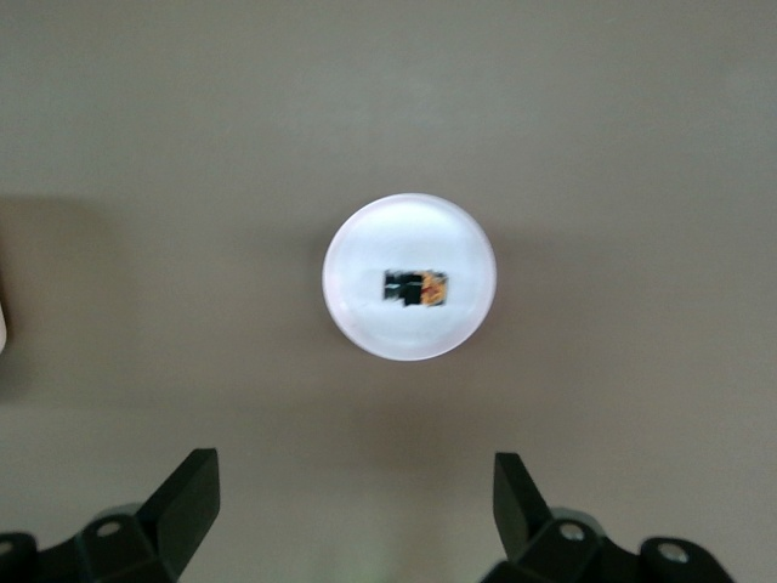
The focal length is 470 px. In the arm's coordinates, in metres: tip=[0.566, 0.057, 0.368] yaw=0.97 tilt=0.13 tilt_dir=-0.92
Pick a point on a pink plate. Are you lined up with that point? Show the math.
Pink plate: at (409, 225)
Going straight down, the gripper lands at: (391, 270)
Gap right in the image ≈ 0.020 m
Gap up in the image ≈ 0.050 m
Image right, in the arm's axes = (cos(yaw), sin(yaw)) = (cos(0.97), sin(0.97)) = (0.565, 0.825)
Image up, in the arm's axes = (-sin(yaw), cos(yaw)) = (-0.825, 0.565)
Move = gap right · image right + gap up · image up = 0.020 · (0.565, 0.825) + 0.050 · (-0.825, 0.565) = (-0.030, 0.045) m
Target = tip + move = (0.566, 0.057) + (-0.030, 0.045) = (0.536, 0.102) m
Length of the move = √((-0.030)² + 0.045²) = 0.054 m
Lined up (within 0.02 m)? 0.054 ≥ 0.02, so no
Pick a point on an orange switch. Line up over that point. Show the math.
Orange switch: at (417, 288)
Going straight down, the gripper lands at: (391, 270)
Gap right in the image ≈ 0.028 m
Gap up in the image ≈ -0.020 m
Image right, in the arm's axes = (cos(yaw), sin(yaw)) = (cos(0.97), sin(0.97)) = (0.565, 0.825)
Image up, in the arm's axes = (-sin(yaw), cos(yaw)) = (-0.825, 0.565)
Move = gap right · image right + gap up · image up = 0.028 · (0.565, 0.825) + (-0.020) · (-0.825, 0.565) = (0.032, 0.012) m
Target = tip + move = (0.566, 0.057) + (0.032, 0.012) = (0.598, 0.069) m
Length of the move = √(0.032² + 0.012²) = 0.034 m
Lined up before the move (within 0.02 m)? 0.034 ≥ 0.02, so no
